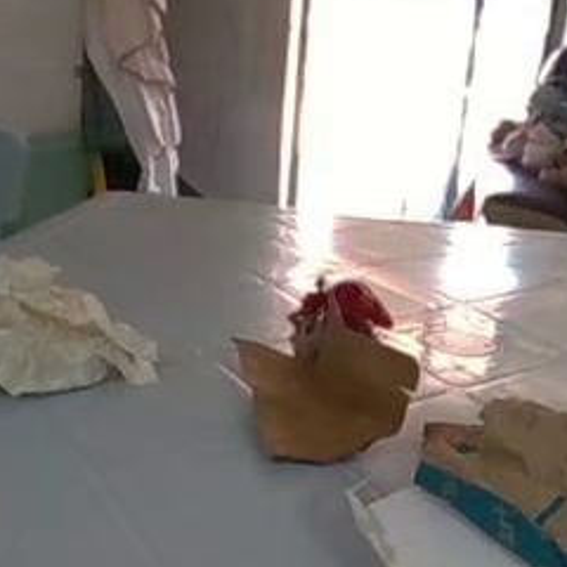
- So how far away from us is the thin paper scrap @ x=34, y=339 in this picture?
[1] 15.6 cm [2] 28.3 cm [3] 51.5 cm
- 3
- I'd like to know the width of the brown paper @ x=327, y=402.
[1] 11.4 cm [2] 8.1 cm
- 2
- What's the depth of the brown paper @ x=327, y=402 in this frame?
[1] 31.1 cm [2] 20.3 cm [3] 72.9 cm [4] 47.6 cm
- 4
